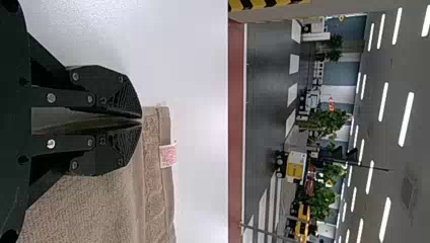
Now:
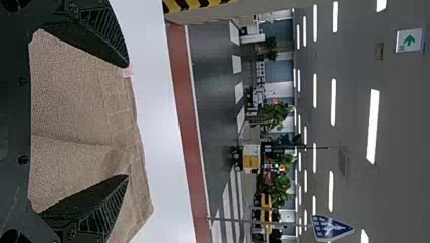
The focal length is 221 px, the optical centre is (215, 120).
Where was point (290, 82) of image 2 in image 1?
[352, 87]
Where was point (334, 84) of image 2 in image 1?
[411, 99]
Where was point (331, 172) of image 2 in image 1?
[388, 199]
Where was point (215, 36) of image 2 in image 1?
[275, 34]
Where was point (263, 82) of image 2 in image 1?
[319, 84]
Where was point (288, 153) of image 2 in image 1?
[337, 164]
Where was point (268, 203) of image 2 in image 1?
[306, 214]
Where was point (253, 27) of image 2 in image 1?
[318, 25]
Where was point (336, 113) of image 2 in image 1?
[407, 134]
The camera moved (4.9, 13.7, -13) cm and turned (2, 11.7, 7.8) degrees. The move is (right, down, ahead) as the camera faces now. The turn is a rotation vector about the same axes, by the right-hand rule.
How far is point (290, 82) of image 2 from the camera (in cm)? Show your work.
In image 1: (352, 87)
Lens distortion: small
Corrected for the turn = (352, 87) rotated by (-2, -11.7, -7.8) degrees = (291, 84)
Shift in y = 84 - 82 = 2 px, too small to triangulate
Depth by eye ~ 1184.0 cm
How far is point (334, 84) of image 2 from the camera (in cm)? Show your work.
In image 1: (411, 99)
Lens distortion: small
Corrected for the turn = (411, 99) rotated by (-2, -11.7, -7.8) degrees = (338, 89)
Shift in y = 89 - 84 = 5 px, too small to triangulate
Depth by eye ~ 579.0 cm
